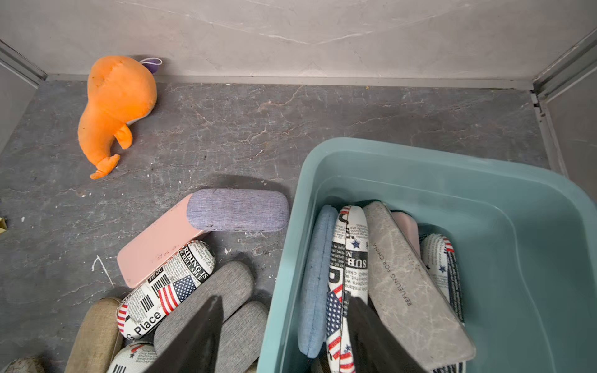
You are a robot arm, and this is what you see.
Distance from camera: which is greater, the orange plush toy at x=113, y=103 or the surface at x=241, y=311?
The orange plush toy at x=113, y=103
Find the distance between the surface at x=146, y=332 and the camera.
30.2 cm
Is the flag-print case at x=350, y=246 less than 8 cm from the camera?
No
I'd like the distance from the camera to the blue case at x=318, y=283.
22.7 cm
I need to know: is the grey marbled case at x=410, y=283 over 50 cm from the camera?
No
Report the depth value at the surface at x=522, y=231.
19.6 cm
Let me know the depth of the surface at x=256, y=83.
45.8 cm
